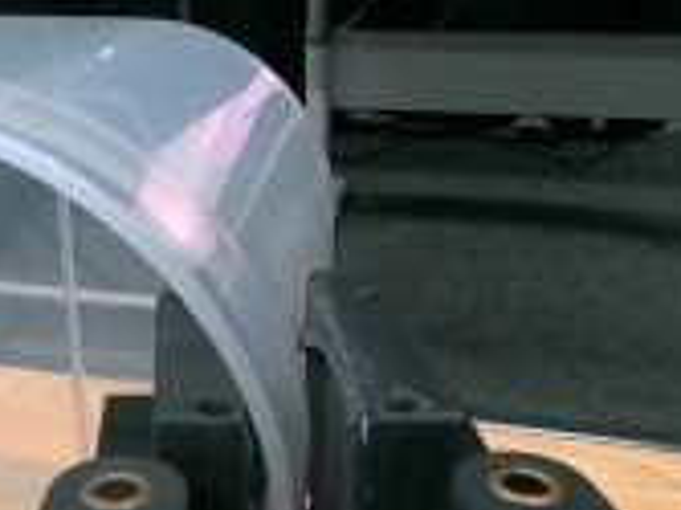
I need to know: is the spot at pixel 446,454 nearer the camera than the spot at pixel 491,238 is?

yes

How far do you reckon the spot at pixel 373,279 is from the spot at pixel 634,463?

1.23 m

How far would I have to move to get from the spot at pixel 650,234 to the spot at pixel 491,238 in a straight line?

0.29 m

